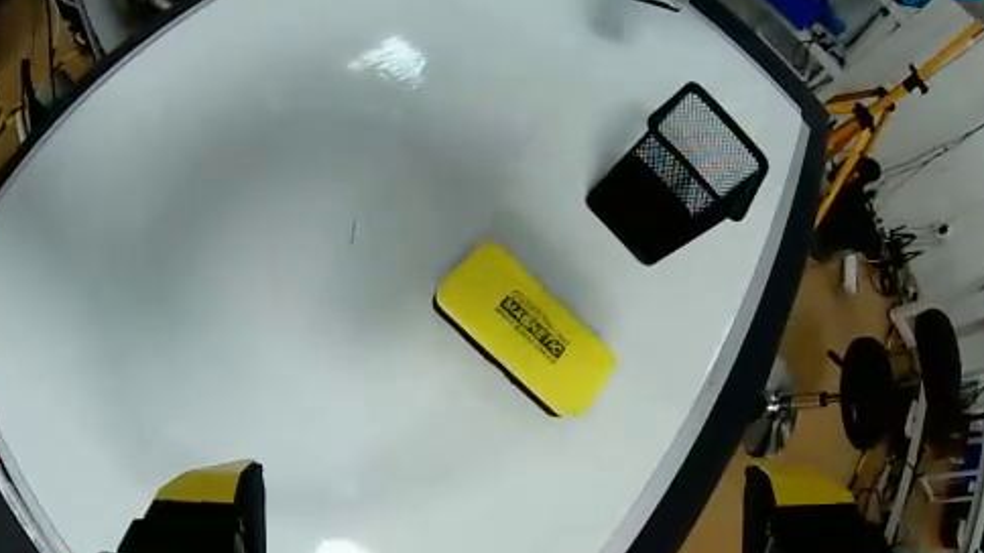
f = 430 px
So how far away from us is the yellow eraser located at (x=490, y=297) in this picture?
24.3 centimeters from the camera.

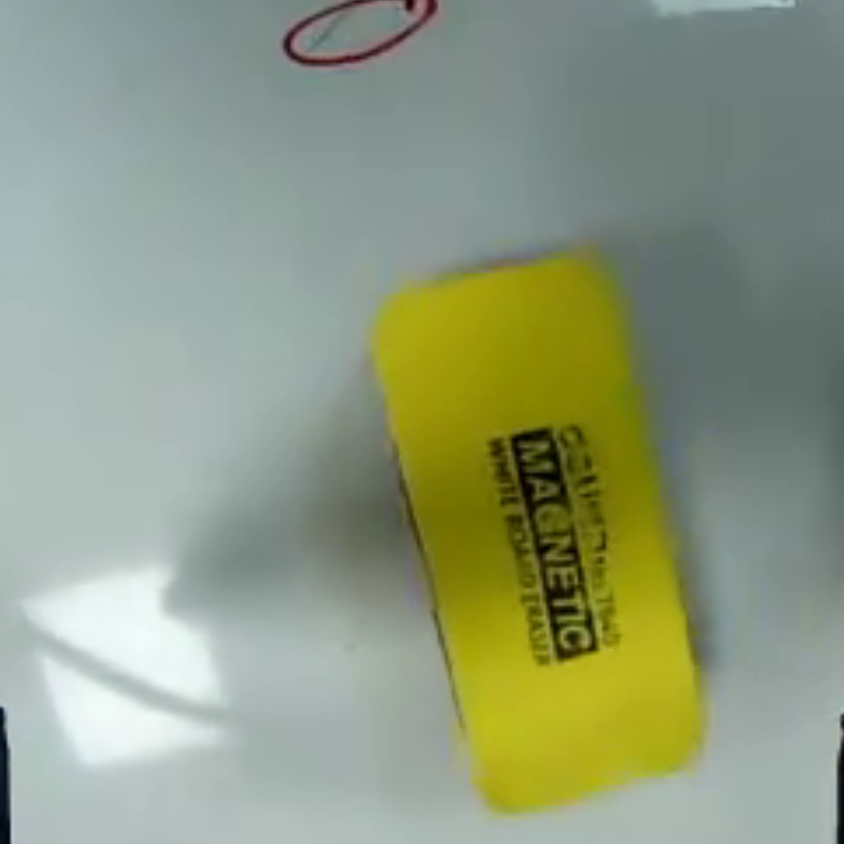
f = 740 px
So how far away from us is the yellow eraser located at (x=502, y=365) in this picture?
14.1 centimeters from the camera.

